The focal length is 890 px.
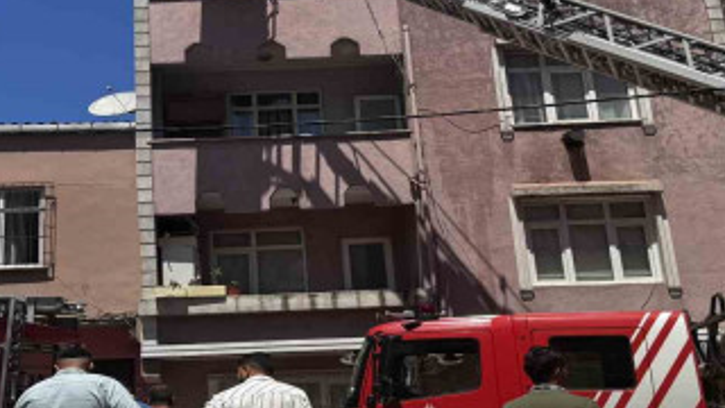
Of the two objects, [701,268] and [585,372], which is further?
[701,268]

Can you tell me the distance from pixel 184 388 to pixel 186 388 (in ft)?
0.13

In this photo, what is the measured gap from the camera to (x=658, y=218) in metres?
16.7

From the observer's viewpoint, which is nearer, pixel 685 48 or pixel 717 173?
pixel 685 48

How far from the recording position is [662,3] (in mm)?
18104

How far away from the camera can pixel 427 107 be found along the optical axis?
55.9 ft

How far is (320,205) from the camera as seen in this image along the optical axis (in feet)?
54.0

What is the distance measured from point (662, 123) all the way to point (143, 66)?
32.6ft

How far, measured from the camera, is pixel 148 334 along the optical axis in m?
15.5

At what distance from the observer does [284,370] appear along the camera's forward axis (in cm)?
1630

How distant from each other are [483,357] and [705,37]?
11.2 metres

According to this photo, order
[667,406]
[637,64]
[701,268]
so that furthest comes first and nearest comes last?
1. [701,268]
2. [637,64]
3. [667,406]

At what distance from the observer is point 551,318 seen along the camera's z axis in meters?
9.36

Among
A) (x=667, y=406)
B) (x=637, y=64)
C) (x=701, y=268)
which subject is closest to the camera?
(x=667, y=406)

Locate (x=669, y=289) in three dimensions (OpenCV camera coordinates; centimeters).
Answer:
(545, 152, 1626)

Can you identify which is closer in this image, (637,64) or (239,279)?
(637,64)

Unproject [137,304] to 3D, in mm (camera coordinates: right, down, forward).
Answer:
(-4277, 1909, 16495)

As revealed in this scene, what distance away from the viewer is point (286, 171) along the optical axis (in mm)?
16575

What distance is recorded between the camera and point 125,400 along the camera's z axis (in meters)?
5.11

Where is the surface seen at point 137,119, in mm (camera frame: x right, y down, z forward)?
(-4354, -1638, 16842)

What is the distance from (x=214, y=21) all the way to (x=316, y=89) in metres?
2.45

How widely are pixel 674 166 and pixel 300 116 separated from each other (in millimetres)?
7188

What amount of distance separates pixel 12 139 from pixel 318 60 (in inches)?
246
